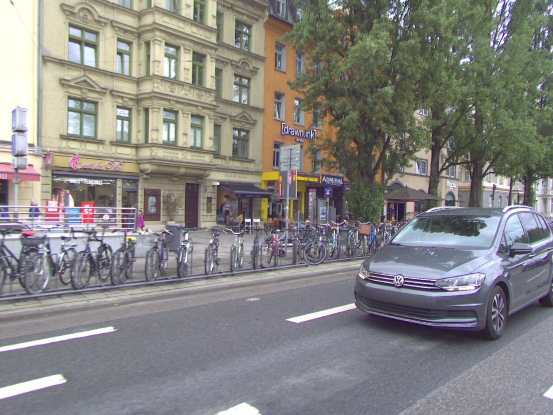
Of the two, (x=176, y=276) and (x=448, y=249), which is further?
(x=176, y=276)

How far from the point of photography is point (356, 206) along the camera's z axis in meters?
22.3

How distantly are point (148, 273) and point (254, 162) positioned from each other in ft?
62.1

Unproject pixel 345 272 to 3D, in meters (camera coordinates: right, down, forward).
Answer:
(1.78, 1.61, 10.54)

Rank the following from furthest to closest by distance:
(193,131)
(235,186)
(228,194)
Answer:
(228,194) > (235,186) > (193,131)

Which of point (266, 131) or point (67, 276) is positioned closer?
point (67, 276)

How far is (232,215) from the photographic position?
80.7ft

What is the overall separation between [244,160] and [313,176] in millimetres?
5255

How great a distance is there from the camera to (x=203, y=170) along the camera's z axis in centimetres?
2243

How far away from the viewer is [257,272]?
9.62 meters

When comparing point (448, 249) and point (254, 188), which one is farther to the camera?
point (254, 188)

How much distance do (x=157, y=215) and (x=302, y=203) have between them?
38.9ft

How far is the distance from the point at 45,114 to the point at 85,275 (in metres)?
12.9

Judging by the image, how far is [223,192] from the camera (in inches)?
1168

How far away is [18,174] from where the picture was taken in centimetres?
1534

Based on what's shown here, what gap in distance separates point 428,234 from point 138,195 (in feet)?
55.0

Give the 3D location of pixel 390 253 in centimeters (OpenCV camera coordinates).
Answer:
(161, 63, 583)

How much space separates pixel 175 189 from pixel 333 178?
12392mm

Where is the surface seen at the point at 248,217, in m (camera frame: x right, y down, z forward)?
(-1.72, 0.59, 23.63)

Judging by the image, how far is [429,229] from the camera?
7166 mm

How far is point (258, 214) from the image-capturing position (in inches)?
1048

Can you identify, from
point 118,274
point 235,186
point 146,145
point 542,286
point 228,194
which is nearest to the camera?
point 542,286

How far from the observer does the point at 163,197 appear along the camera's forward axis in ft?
70.6
